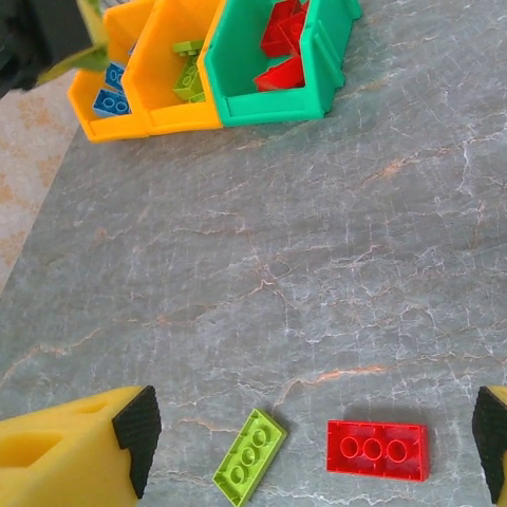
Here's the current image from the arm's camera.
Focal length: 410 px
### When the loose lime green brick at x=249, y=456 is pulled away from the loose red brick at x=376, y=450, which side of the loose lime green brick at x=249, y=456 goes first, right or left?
Left

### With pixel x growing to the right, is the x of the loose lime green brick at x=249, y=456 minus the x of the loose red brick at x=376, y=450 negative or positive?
Negative

